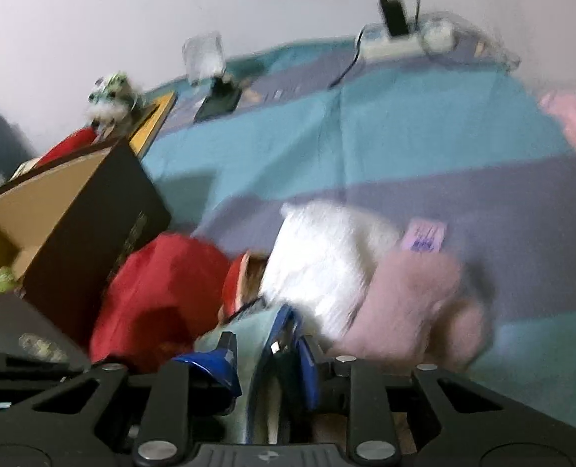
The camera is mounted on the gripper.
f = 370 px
**Tell me the distance from the viewpoint to the open cardboard box near (90, 226). Give it in cm. Digits only.**
26.2

**Which is the more faraway one, the surface at (539, 71) or the pink plush near (415, 306)?**
surface at (539, 71)

**Is the surface at (121, 42) more in the foreground than the red cloth near (155, 296)? True or false?**
False

**Let me check the distance from the pink plush near (415, 306) to the open cardboard box near (90, 226). Give it in cm. Digits only.**
24.0

**Could you estimate how far the surface at (171, 438) is from the camera? Give it in cm. Digits only.**
6.1

**Which object, the surface at (117, 5) or the surface at (28, 314), has more distance to the camera?**
surface at (117, 5)

